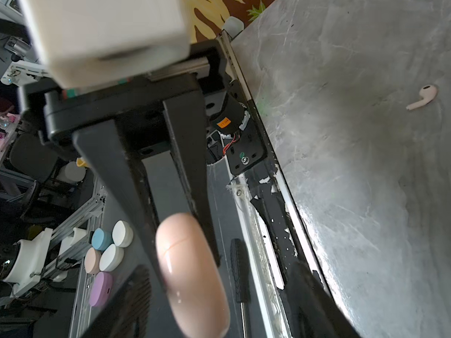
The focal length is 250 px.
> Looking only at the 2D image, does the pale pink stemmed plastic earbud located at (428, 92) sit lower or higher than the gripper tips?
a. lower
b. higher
b.
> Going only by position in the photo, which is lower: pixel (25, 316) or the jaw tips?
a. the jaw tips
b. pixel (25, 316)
b.
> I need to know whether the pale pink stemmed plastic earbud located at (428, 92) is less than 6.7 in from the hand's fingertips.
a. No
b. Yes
a.
